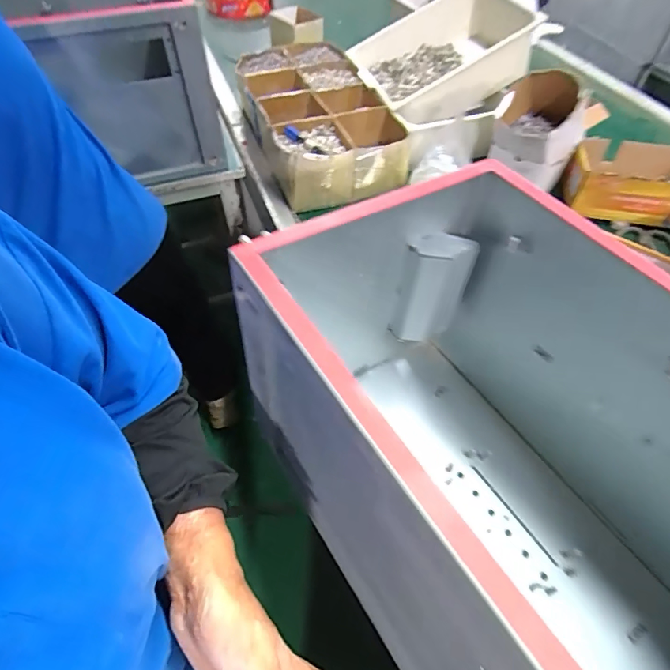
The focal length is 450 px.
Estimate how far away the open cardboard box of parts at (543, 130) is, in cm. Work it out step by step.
Opposite edges: (569, 73), (512, 169)
Real size ≈ 22.3 cm
Size in the image = √((569 - 512)² + (169 - 73)²) = 112 px
Distance from the camera = focal length · real size / size in the image = 450 · 22.3 / 112 = 89.6 cm
